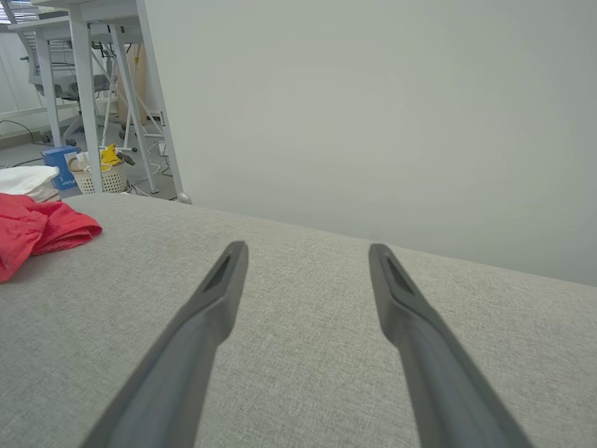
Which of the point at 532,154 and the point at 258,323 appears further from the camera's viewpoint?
the point at 532,154

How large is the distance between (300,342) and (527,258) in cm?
47.2

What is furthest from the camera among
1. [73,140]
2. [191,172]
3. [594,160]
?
[73,140]

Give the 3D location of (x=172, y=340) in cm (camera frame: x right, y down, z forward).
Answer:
(-2.9, 2.7, 6.9)

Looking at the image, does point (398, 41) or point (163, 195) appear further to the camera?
point (163, 195)

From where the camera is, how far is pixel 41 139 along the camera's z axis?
251.5cm

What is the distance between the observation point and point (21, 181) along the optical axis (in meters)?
0.408

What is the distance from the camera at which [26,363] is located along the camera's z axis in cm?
22.1

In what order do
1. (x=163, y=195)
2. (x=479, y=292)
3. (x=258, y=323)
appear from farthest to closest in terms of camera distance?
(x=163, y=195), (x=479, y=292), (x=258, y=323)

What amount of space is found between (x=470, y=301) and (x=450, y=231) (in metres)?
0.295

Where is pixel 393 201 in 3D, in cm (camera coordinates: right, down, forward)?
(17.8, -4.1, 57.2)

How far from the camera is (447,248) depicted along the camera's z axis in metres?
0.562

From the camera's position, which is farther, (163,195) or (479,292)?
(163,195)

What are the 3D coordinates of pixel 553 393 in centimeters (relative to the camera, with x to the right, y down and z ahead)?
(17.0, 11.3, 19.6)

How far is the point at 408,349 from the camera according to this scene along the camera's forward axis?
2.86 inches

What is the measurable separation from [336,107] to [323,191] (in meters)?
0.167

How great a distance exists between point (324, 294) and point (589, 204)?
44.3 centimetres

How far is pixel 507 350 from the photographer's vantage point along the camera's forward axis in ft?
0.750

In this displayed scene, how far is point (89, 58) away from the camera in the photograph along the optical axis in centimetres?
100.4

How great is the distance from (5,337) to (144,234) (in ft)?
0.574

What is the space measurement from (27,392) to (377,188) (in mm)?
535

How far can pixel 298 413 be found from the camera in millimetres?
187

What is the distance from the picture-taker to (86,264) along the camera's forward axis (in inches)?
12.96
